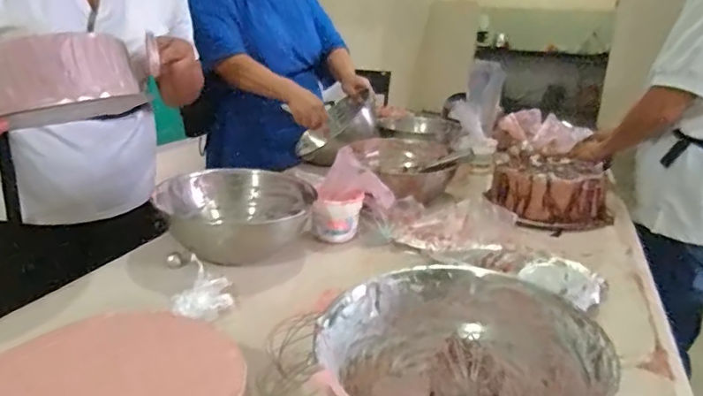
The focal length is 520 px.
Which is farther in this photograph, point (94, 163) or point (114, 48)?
point (94, 163)

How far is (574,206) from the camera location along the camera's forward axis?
91.1cm

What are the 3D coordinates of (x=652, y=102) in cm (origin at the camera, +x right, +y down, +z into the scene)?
(57.4, -18.1, 98.4)

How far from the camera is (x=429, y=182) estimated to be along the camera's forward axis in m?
0.94

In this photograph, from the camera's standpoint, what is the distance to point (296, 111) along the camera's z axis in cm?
120.3

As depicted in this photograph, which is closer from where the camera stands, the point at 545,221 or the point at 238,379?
the point at 238,379

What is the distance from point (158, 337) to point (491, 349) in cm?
32.1

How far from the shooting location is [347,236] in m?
0.84

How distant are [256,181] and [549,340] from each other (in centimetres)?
54.4

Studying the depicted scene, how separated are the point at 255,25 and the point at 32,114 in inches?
33.61

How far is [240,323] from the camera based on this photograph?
0.63 meters

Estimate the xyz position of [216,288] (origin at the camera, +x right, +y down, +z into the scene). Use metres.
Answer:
(-0.167, 0.112, 0.639)

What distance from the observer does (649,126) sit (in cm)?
100.4

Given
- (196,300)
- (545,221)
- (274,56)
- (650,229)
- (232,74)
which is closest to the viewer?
(196,300)

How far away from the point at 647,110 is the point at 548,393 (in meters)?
0.74

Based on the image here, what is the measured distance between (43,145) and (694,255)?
1226 millimetres

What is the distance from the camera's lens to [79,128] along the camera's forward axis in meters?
0.88

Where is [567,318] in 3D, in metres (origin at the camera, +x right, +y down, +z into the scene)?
(0.200, 0.112, 0.479)

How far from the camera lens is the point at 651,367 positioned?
1.813 feet

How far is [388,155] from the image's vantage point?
112.6 centimetres

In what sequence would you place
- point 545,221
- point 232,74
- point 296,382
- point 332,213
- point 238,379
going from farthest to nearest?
point 232,74 > point 545,221 > point 332,213 > point 296,382 > point 238,379

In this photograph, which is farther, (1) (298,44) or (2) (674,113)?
(1) (298,44)

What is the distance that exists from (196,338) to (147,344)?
38 mm
